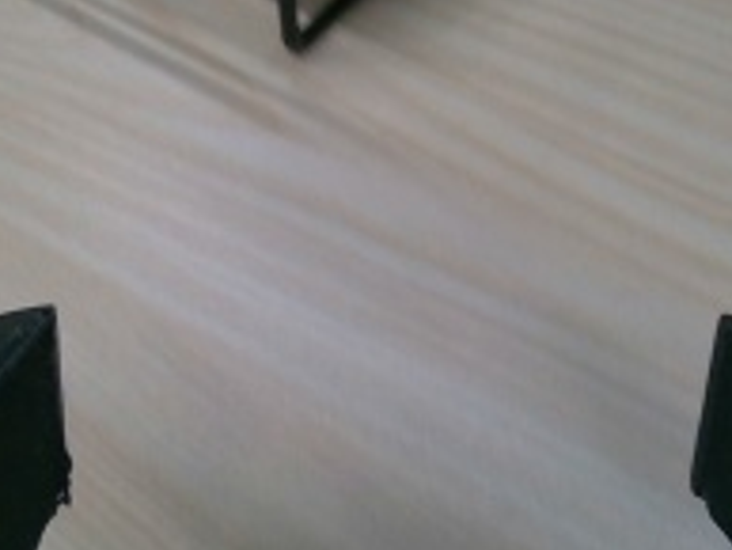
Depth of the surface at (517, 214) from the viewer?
17.1 centimetres
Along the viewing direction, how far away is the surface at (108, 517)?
13.9 centimetres
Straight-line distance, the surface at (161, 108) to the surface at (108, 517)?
9.3 centimetres
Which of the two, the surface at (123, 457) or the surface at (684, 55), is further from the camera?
The surface at (684, 55)
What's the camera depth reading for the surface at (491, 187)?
17.4 centimetres
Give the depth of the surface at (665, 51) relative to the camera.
19.4 centimetres
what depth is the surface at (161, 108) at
18.6 centimetres
